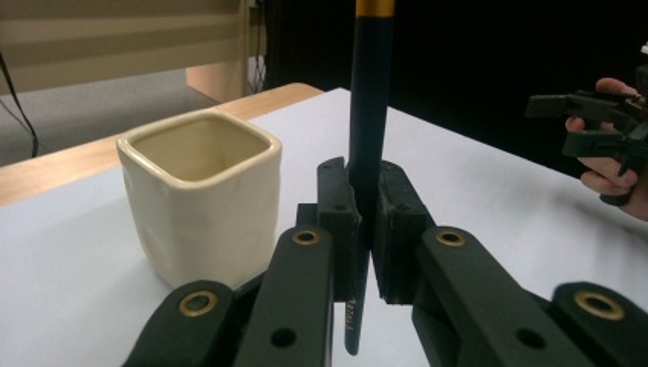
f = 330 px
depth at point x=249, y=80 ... 6 feet.
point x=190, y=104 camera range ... 7 feet.
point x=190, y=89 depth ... 7 feet.
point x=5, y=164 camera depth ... 4 feet.
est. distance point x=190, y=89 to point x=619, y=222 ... 7 feet.
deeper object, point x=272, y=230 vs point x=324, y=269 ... Point x=272, y=230.
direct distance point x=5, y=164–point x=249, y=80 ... 4 feet.
